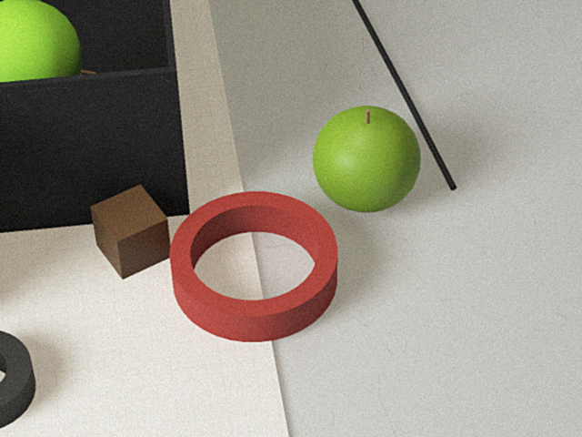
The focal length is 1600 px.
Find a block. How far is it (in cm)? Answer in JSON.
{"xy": [131, 231], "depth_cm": 95.0}
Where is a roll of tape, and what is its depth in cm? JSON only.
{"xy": [258, 312], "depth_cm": 91.9}
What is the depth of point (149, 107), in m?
0.936
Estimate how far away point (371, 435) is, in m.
0.891
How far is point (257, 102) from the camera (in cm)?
108.0
